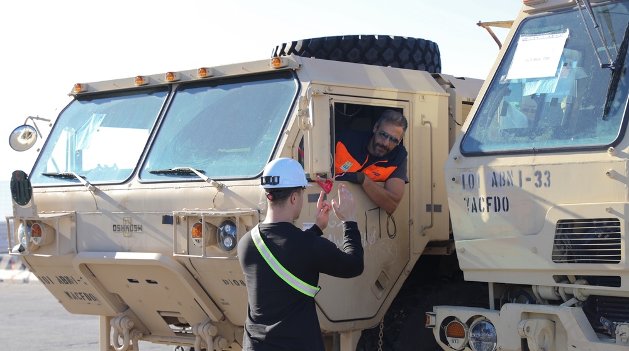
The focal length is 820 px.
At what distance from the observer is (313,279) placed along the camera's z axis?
415 centimetres

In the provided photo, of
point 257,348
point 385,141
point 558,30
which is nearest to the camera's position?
point 257,348

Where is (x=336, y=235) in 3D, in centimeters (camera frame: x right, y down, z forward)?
(15, 40, 554)

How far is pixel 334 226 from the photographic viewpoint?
5527 millimetres

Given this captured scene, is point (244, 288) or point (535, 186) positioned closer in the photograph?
point (535, 186)

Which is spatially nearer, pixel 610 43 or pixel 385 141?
pixel 610 43

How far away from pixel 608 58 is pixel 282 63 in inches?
83.8

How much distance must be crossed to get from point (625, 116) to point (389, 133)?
181cm

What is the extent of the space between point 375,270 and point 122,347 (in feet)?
6.87

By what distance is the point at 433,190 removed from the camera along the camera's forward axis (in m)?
6.07

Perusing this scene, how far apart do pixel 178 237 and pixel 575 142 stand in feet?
8.64

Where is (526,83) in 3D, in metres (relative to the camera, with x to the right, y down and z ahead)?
(1.26, -0.54, 4.90)

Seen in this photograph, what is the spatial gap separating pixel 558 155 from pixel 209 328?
272 centimetres

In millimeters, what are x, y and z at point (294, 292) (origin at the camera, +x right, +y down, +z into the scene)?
(-98, 581, 4082)

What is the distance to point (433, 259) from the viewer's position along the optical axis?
6.51 metres

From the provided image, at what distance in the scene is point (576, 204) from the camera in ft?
14.5

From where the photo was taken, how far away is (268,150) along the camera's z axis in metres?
5.43

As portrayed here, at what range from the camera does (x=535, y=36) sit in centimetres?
498

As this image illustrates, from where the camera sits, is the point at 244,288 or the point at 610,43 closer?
the point at 610,43

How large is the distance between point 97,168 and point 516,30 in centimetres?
333

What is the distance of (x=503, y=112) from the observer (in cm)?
493

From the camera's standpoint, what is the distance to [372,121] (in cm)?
658

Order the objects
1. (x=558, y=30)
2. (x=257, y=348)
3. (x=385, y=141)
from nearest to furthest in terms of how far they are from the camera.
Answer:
(x=257, y=348) → (x=558, y=30) → (x=385, y=141)
